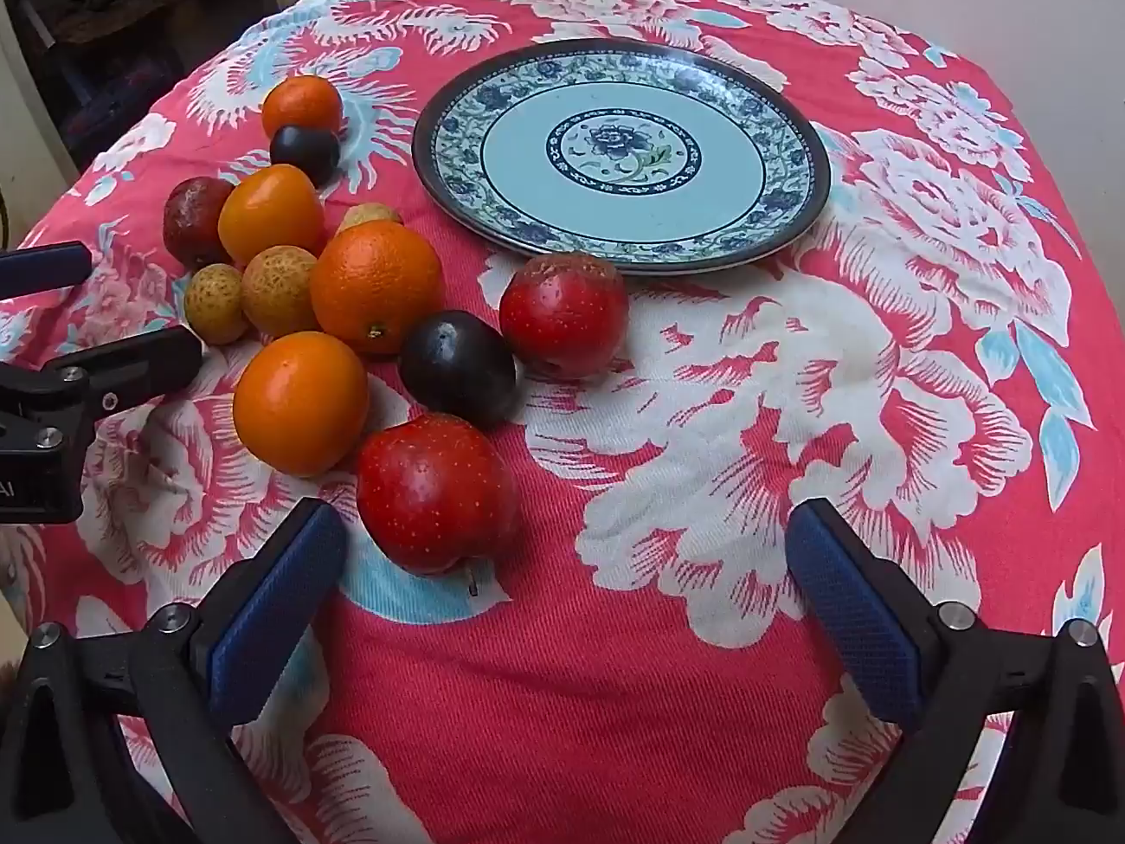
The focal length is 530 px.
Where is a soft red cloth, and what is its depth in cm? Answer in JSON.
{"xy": [631, 713], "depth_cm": 8.9}
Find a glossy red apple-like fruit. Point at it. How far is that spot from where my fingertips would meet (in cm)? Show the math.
Where the fingertips would meet: at (571, 499), depth: about 12.9 cm
Glossy red apple-like fruit: at (433, 494), depth: about 8.9 cm
Forward = object depth - fingertip depth = 8.9 - 12.9 = -4.0 cm
Right of the fingertips: about -2.4 cm
Down from the fingertips: about -1.2 cm
Distance = sqrt(forward^2 + right^2 + down^2) = sqrt((-4.0)^2 + (-2.4)^2 + (-1.2)^2) = 4.8 cm
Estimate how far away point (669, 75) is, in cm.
21.4
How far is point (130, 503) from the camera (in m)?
0.107
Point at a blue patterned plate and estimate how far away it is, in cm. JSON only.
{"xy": [650, 158], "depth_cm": 18.2}
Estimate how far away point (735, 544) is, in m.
0.110
